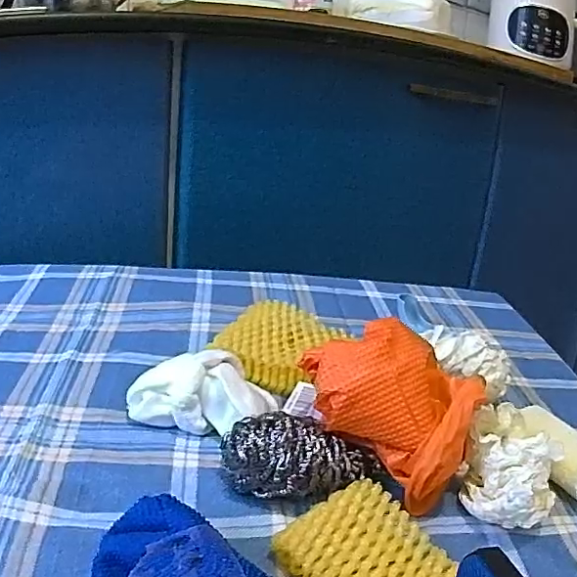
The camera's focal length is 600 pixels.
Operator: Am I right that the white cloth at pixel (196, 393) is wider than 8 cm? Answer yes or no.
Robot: No.
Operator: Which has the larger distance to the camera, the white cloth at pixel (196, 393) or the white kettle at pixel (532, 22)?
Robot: The white kettle, I'd say.
